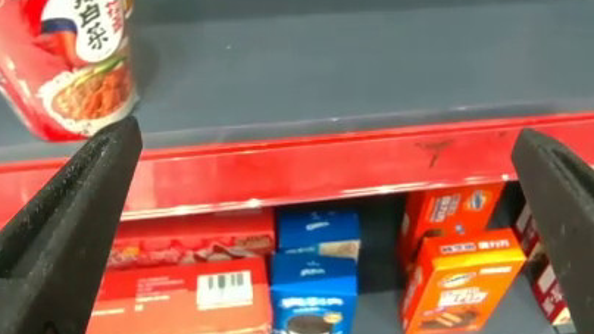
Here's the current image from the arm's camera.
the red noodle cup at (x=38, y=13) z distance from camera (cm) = 22.0
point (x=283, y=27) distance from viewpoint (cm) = 35.7
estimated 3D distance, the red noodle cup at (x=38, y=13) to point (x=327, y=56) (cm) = 18.1
